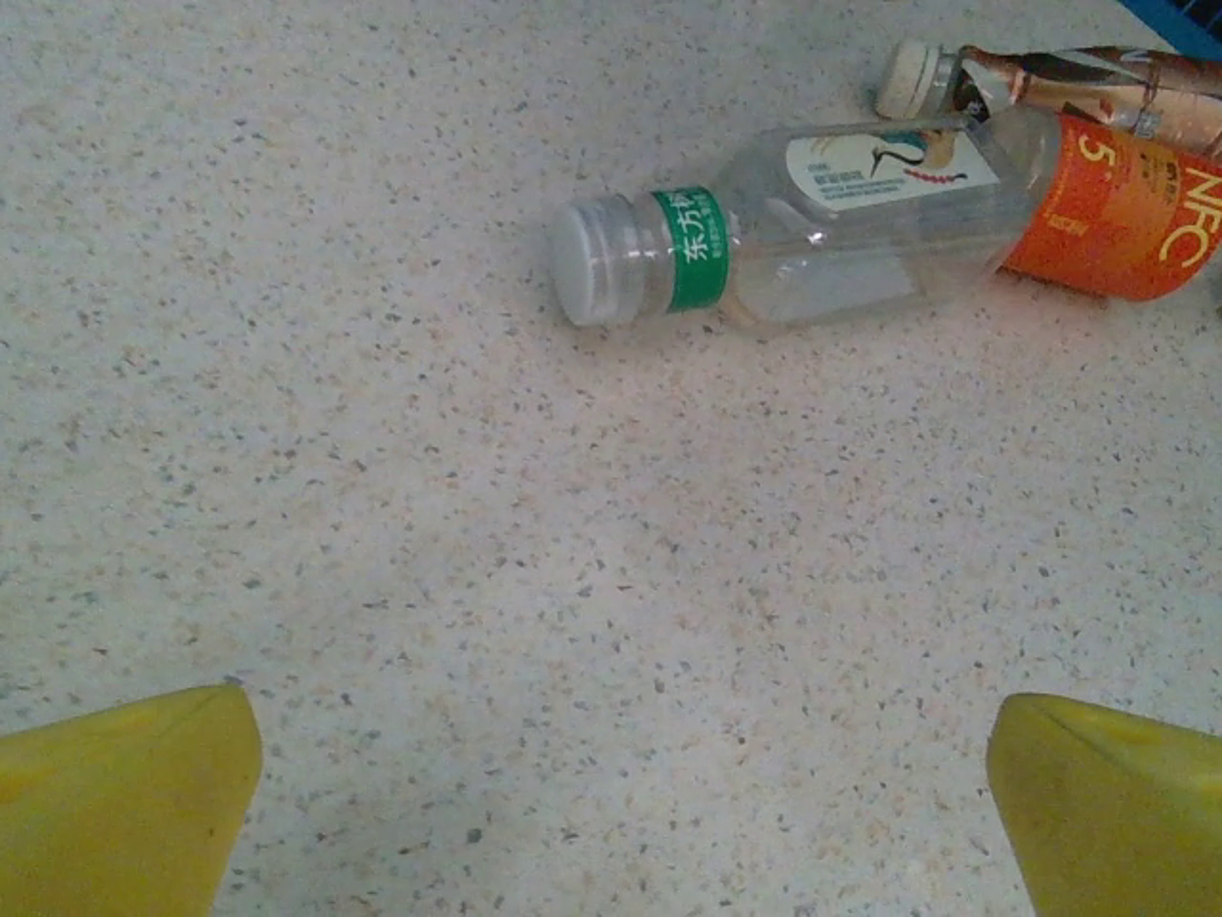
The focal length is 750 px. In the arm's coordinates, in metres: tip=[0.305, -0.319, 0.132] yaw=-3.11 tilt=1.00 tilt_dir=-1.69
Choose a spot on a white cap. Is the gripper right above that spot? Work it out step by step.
White cap: pixel (600, 268)
Where the gripper would land: (527, 803)
Gap right in the image ≈ 0.008 m
Gap up in the image ≈ 0.143 m
Image right, in the arm's axes = (cos(yaw), sin(yaw)) = (cos(-3.11), sin(-3.11)) = (-1.000, -0.032)
Image up, in the arm's axes = (-sin(yaw), cos(yaw)) = (0.032, -1.000)
Move = gap right · image right + gap up · image up = 0.008 · (-1.000, -0.032) + 0.143 · (0.032, -1.000) = (-0.003, -0.143) m
Target = tip + move = (0.305, -0.319) + (-0.003, -0.143) = (0.302, -0.462) m
Distance to move = √((-0.003)² + (-0.143)²) = 0.143 m
Lined up (within 0.02 m)? 0.143 ≥ 0.02, so no
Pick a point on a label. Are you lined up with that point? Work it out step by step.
Label: pixel (1127, 224)
Where the gripper would land: (527, 803)
Gap right in the image ≈ 0.204 m
Gap up in the image ≈ 0.195 m
Image right, in the arm's axes = (cos(yaw), sin(yaw)) = (cos(-3.11), sin(-3.11)) = (-1.000, -0.032)
Image up, in the arm's axes = (-sin(yaw), cos(yaw)) = (0.032, -1.000)
Move = gap right · image right + gap up · image up = 0.204 · (-1.000, -0.032) + 0.195 · (0.032, -1.000) = (-0.198, -0.202) m
Target = tip + move = (0.305, -0.319) + (-0.198, -0.202) = (0.107, -0.521) m
Distance to move = √((-0.198)² + (-0.202)²) = 0.283 m
Lined up (within 0.02 m)? 0.283 ≥ 0.02, so no
